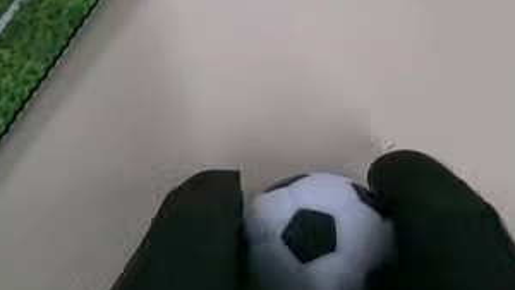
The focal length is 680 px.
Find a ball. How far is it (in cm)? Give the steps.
Position in the image: (320, 237)
Opposite edges: (249, 268), (394, 252)
Span in pixels = sqrt((394 - 249)^2 + (268 - 252)^2) = 146 px
Actual span: about 1.7 cm
Depth = focal length * actual span / span in pixels = 680 * 1.7 / 146 = 7.9 cm
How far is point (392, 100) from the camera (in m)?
0.114
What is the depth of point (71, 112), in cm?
10.8
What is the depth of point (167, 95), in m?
0.111
